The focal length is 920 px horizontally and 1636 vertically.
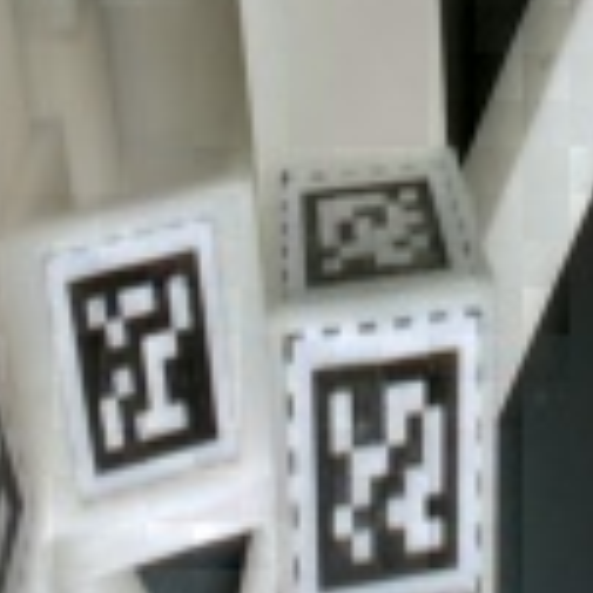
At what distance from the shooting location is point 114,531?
0.514 ft

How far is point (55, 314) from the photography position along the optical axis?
14.7cm

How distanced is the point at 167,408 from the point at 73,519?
0.02m

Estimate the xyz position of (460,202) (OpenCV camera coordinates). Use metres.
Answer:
(0.023, -0.008, 0.131)

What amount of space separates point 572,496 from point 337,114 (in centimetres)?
16.0

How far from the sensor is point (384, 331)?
116mm

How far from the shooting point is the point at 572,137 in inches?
8.47

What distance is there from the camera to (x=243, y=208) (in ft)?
0.47

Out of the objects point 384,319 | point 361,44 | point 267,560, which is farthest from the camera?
point 267,560

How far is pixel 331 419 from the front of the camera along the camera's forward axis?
119 mm

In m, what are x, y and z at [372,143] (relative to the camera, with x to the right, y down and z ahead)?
(0.012, -0.013, 0.142)

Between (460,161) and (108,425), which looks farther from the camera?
(460,161)

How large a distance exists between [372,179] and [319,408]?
0.03 m

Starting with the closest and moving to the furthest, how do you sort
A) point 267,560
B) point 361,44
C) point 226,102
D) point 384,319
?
point 384,319, point 361,44, point 267,560, point 226,102

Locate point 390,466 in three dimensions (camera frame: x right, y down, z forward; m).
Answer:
(0.012, 0.013, 0.121)

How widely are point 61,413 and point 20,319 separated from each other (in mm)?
10

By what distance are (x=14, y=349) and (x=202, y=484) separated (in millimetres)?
30

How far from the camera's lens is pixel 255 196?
144 mm

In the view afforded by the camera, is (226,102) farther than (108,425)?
Yes

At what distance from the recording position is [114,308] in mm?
147

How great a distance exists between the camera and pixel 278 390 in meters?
0.12

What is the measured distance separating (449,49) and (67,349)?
125mm

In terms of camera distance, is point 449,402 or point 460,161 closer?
point 449,402
